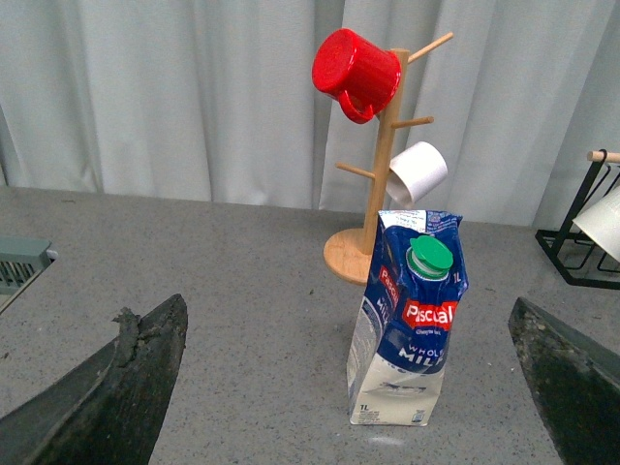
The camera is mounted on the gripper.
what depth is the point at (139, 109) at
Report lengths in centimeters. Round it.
Looks like 63 centimeters.
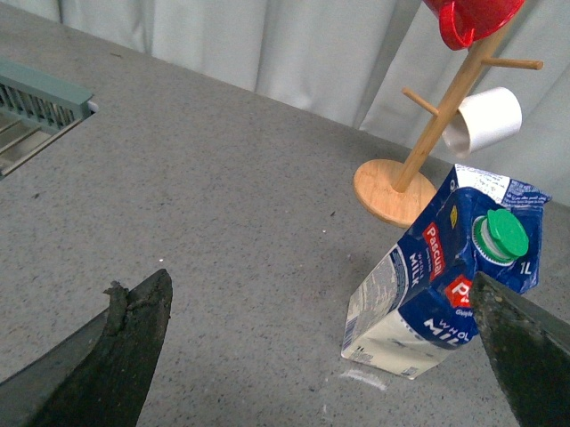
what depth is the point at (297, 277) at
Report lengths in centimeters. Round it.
Looks like 40 centimeters.
